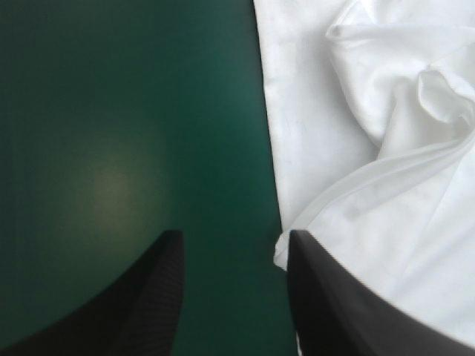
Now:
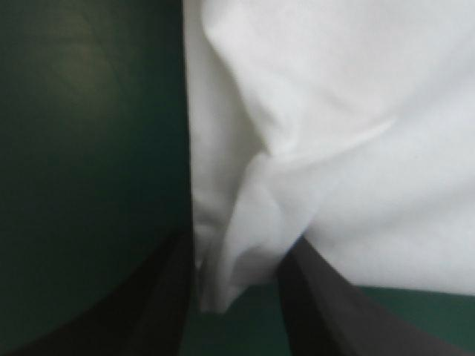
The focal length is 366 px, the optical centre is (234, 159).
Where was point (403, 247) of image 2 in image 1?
out of view
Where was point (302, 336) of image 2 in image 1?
on the gripper
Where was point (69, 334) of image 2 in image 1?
on the gripper
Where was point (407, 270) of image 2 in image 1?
out of view
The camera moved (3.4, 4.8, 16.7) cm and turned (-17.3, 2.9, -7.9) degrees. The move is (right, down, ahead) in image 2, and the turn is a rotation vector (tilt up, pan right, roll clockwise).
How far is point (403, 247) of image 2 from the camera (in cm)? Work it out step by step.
Match in image 1: out of view, so can't triangulate
Depth by eye ≈ 11.9 cm
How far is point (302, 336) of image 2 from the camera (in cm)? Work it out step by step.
Match in image 1: it moves with the camera, so can't triangulate
Depth by eye ≈ 9.0 cm
